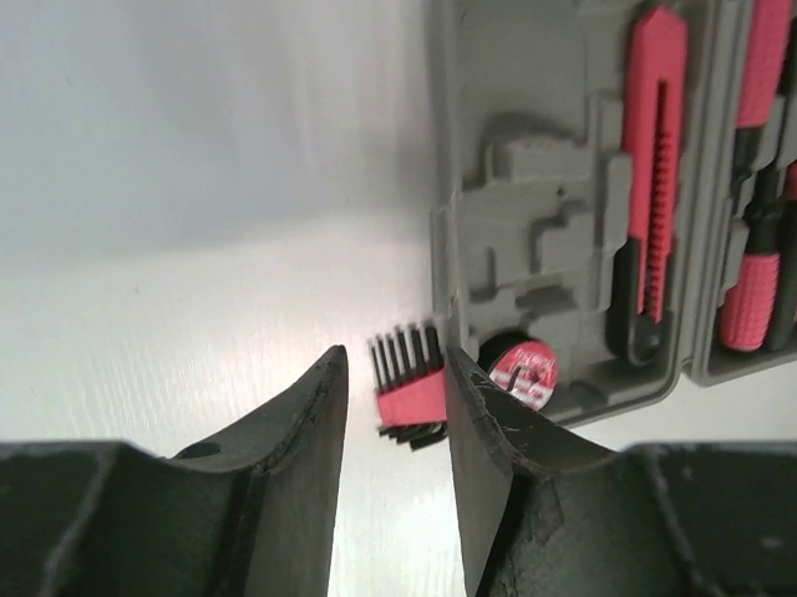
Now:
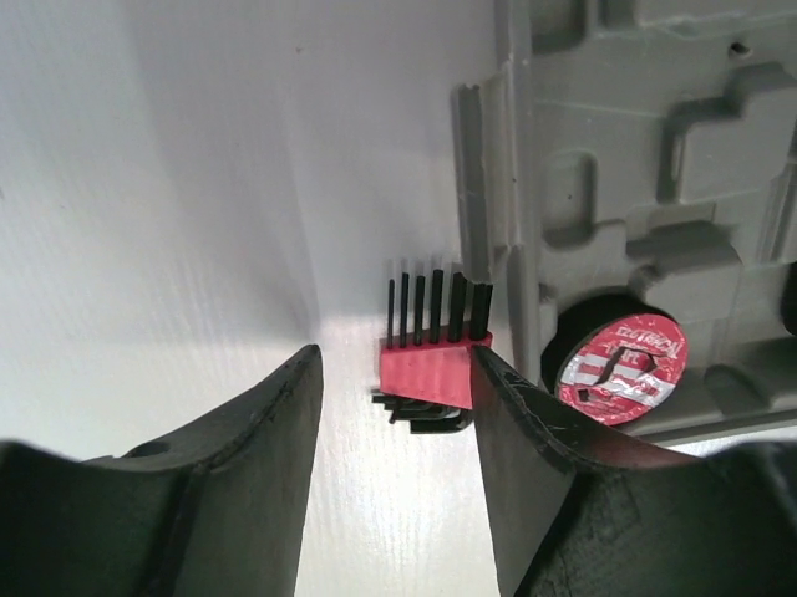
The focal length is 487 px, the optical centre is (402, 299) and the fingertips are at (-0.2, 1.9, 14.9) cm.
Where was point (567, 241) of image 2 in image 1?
[482, 298]
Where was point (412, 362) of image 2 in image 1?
[406, 396]
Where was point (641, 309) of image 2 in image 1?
[527, 339]
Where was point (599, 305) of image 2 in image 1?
[503, 338]
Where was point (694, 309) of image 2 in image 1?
[557, 338]
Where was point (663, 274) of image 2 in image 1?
[537, 317]
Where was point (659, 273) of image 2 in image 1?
[535, 316]
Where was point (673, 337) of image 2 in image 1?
[548, 357]
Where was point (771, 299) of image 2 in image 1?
[599, 334]
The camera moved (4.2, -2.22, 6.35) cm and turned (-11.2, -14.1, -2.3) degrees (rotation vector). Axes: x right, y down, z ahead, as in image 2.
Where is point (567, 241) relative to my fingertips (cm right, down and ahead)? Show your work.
Same point in image 1: (482, 298)
Lens distortion: small
With the camera's turn undone = (482, 298) rotated by (11.2, 14.1, 2.3) degrees = (618, 203)
Disparity in x = 618 - 567 = 51 px
Pixels from centre = 618 - 402 = 216 px
Depth = (focal length × move right - pixels from centre × move ahead) / disparity = (487 × 4.2 - 216 × 6.35) / 51 = (2045.4 - 1371.6) / 51 = 673.8 / 51 = 13.2 cm
Right of the camera = (x - centre x) × depth / focal length = (567 - 402) × 13.2 / 487 = 4.5 cm
Down from the camera = (y - centre y) × depth / focal length = (241 - 299) × 13.2 / 487 = -1.6 cm
Offset = (right, down, depth) - fingertips = (4.5, -1.6, 13.2) - (-0.2, 1.9, 14.9) = (4.7, -3.5, -1.7) cm
Between the fingers? no
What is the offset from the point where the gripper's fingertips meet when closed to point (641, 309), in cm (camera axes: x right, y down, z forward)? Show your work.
Same point in image 1: (527, 339)
Lens distortion: small
With the camera's turn undone = (527, 339) rotated by (11.2, 14.1, 2.3) degrees = (667, 250)
Disparity in y = 250 - 309 = -59 px
Pixels from centre = 250 - 299 = -49 px
Depth = (focal length × move down - pixels from centre × move ahead) / disparity = (487 × (-2.22) - (-49) × 6.35) / (-59) = (-1081.14 - (-311.15)) / (-59) = -769.99 / (-59) = 13.1 cm
Right of the camera = (x - centre x) × depth / focal length = (641 - 402) × 13.1 / 487 = 6.4 cm
Down from the camera = (y - centre y) × depth / focal length = (309 - 299) × 13.1 / 487 = 0.3 cm
Offset = (right, down, depth) - fingertips = (6.4, 0.3, 13.1) - (-0.2, 1.9, 14.9) = (6.6, -1.6, -1.8) cm
Between the fingers? no
